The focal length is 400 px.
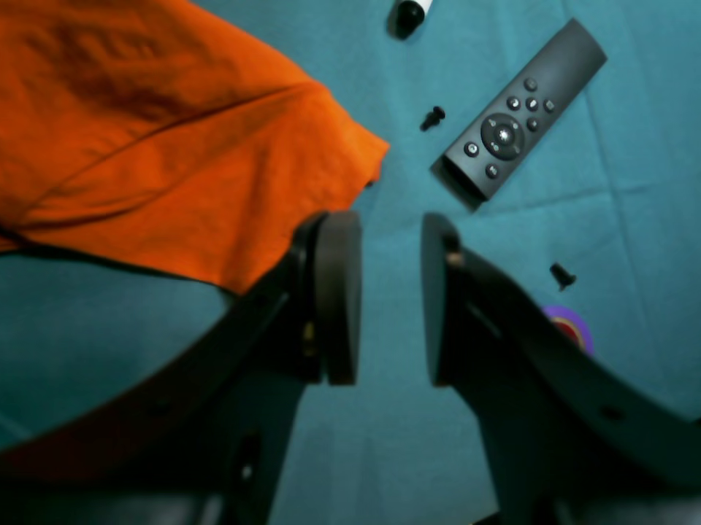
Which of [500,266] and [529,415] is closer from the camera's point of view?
[529,415]

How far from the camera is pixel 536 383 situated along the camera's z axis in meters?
0.060

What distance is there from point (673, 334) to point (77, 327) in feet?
1.184

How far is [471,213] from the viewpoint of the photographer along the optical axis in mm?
238

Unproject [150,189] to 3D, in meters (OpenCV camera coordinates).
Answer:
(-0.095, -0.035, 0.201)

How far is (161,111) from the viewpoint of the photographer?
8.02 inches

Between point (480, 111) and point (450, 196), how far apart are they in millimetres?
62

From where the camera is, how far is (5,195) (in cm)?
18.5

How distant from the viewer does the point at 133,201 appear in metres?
0.199

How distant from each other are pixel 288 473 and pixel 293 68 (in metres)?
0.205

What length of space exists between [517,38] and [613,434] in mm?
288

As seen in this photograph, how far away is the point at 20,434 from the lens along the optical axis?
0.598 feet

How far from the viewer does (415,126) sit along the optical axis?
237 millimetres

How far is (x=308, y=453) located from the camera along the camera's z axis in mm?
201

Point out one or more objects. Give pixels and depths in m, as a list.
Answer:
- black remote [521, 121]: 0.244 m
- t-shirt [139, 145]: 0.202 m

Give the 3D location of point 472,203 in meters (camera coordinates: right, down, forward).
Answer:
(0.075, -0.036, 0.239)

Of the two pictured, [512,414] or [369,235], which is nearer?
[512,414]

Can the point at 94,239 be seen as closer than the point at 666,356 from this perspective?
Yes
